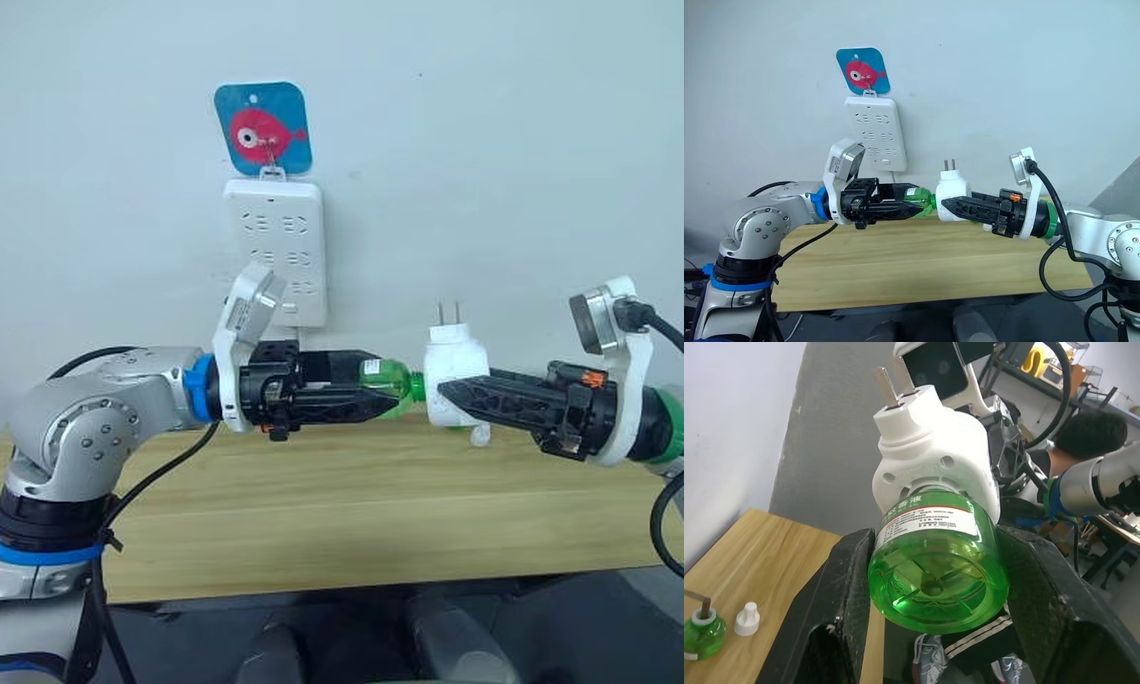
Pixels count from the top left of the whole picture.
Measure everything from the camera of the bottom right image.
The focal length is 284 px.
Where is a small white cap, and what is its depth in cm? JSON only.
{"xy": [747, 618], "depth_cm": 34.0}
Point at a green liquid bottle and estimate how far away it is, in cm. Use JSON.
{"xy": [933, 571], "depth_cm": 8.5}
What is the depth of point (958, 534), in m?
0.08
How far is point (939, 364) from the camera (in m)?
0.19
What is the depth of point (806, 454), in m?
0.71
